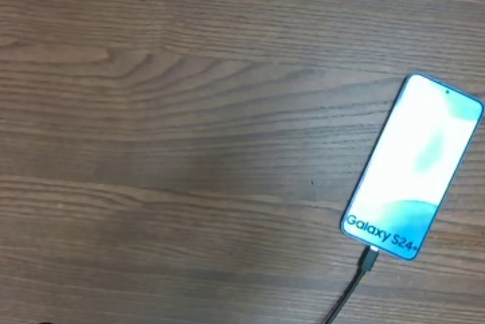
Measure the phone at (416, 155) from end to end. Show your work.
True size ≈ 15.7 cm
Edges: (375, 246), (448, 86)
Size in pixels = √((448 - 375)² + (246 - 86)²) = 176 px
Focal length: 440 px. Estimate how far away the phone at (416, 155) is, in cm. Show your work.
Distance = focal length × true size / size in pixels = 440 × 15.7 / 176 = 39.2 cm
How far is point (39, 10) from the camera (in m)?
0.392
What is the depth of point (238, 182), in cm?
40.0
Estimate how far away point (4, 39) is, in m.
0.393
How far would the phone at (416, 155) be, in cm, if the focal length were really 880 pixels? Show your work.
Distance = focal length × true size / size in pixels = 880 × 15.7 / 176 = 78.5 cm
